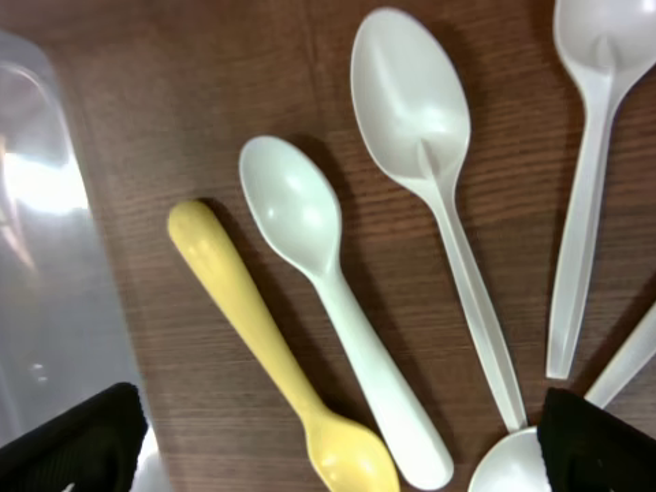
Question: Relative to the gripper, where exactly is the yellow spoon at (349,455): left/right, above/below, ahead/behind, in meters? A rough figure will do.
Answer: Go 0.00 m to the right, 0.09 m down and 0.06 m forward.

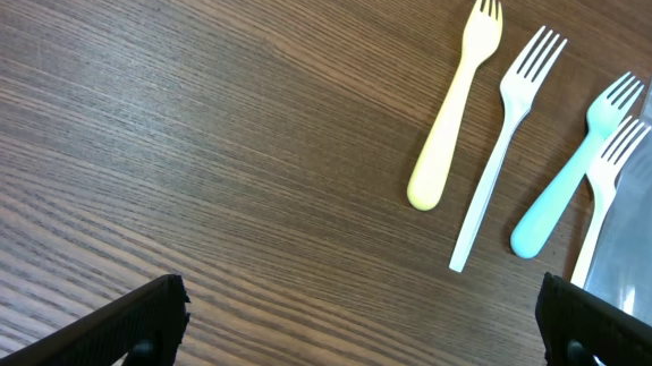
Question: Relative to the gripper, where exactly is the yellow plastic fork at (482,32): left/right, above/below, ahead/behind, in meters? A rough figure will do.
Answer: Go 0.08 m to the right, 0.04 m up and 0.19 m forward.

